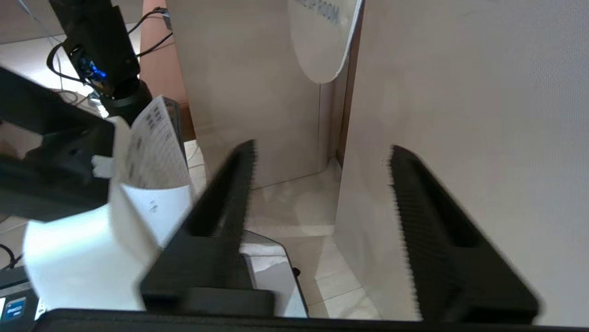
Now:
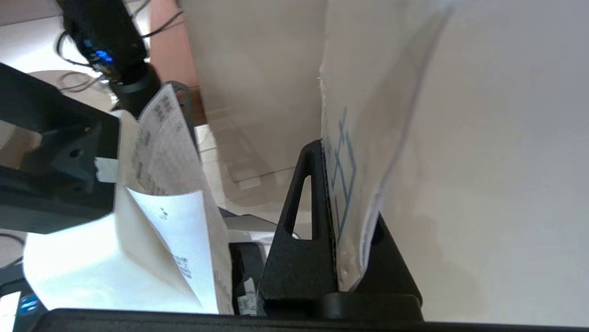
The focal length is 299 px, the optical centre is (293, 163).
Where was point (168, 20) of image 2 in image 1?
[158, 41]
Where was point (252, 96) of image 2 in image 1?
[240, 112]
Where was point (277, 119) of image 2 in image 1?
[264, 135]
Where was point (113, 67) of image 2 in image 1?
[107, 82]
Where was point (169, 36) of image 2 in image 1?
[159, 56]
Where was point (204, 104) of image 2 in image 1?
[193, 119]
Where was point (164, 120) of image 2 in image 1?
[154, 127]
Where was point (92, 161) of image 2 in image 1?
[89, 159]
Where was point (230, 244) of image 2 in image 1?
hidden
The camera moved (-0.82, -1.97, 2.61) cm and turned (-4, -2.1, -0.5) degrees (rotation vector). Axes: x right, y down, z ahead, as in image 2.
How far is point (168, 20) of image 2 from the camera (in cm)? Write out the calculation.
Match in image 1: (158, 41)
Lens distortion: small
Without the rotation = (158, 41) rotated by (4, 2.1, 0.5) degrees = (168, 17)
Parallax in y = 17 - 20 = -3 px, too small to triangulate
Estimated depth ≈ 87.4 cm
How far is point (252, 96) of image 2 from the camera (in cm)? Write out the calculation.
Match in image 1: (240, 112)
Lens distortion: small
Without the rotation = (240, 112) rotated by (4, 2.1, 0.5) degrees = (251, 90)
Parallax in y = 90 - 96 = -6 px, too small to triangulate
Estimated depth ≈ 76.8 cm
